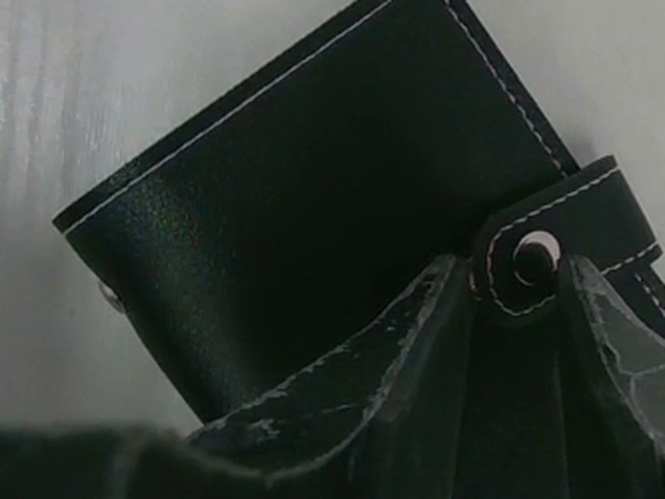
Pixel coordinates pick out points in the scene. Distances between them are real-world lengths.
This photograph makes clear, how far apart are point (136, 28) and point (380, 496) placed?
103 mm

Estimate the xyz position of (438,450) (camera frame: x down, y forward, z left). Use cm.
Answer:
(2.9, 12.6, -1.5)

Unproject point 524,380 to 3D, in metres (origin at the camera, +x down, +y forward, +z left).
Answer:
(0.023, 0.152, -0.034)

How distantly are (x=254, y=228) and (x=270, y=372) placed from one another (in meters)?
0.025

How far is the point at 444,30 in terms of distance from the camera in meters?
0.145

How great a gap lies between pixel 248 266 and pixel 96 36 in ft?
0.151

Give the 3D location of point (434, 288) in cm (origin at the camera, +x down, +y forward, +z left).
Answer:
(0.6, 12.7, -1.5)

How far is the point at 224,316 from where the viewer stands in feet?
0.494

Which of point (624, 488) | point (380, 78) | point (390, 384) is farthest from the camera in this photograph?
point (380, 78)

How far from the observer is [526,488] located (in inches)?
6.14

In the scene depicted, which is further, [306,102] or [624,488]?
[306,102]

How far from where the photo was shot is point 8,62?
152 mm

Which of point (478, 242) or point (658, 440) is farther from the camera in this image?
point (478, 242)

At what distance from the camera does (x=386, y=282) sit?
5.96 inches

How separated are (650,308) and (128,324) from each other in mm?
93

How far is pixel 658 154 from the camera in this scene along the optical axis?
0.165 m

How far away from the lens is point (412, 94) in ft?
0.480

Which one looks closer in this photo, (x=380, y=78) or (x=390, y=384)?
(x=390, y=384)

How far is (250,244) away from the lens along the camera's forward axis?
0.149 meters

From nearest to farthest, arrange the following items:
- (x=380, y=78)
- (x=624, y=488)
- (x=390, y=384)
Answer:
1. (x=624, y=488)
2. (x=390, y=384)
3. (x=380, y=78)

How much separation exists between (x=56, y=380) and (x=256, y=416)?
0.086m

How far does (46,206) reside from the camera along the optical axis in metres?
0.156

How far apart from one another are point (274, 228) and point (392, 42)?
3.7 centimetres
